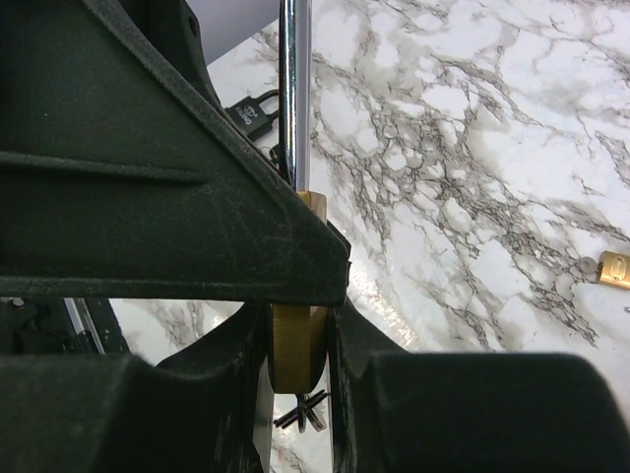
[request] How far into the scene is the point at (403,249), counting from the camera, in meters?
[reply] Around 0.397 m.
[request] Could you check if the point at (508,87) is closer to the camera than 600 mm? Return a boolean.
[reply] True
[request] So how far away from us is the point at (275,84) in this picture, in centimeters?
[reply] Around 50.6 cm.
